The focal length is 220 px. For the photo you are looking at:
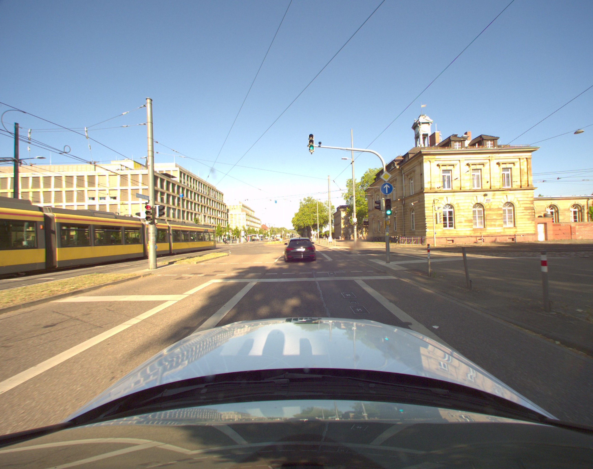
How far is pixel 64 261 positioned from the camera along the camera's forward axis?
11599mm

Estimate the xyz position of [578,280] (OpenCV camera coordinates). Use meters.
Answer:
(7.23, 1.22, 5.77)

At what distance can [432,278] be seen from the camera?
7.11 meters

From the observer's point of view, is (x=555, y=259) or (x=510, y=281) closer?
(x=510, y=281)

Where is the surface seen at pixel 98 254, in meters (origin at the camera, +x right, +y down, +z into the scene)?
(-12.32, 1.25, 13.49)

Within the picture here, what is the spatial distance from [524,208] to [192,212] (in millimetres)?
82656

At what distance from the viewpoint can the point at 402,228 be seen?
29878mm

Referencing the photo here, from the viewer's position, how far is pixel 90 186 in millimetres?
56459

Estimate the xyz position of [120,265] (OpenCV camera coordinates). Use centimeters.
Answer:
(-1140, 200, 1401)

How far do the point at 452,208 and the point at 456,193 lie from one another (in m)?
1.66

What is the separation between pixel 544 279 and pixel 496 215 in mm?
23944

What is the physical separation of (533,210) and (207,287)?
42.1 meters

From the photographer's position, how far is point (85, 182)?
56.3 meters

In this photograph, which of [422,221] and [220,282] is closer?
[220,282]

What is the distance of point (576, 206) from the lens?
3043 cm

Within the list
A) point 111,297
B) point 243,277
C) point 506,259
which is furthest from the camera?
point 506,259

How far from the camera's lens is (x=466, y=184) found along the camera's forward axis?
24.9m

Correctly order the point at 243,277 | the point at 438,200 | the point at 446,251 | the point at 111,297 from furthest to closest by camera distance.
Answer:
the point at 438,200 → the point at 446,251 → the point at 243,277 → the point at 111,297

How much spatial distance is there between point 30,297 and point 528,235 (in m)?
37.1

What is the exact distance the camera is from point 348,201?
7104 cm

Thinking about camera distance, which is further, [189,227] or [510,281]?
[189,227]

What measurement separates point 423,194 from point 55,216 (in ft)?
97.9

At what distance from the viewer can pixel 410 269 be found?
902 cm
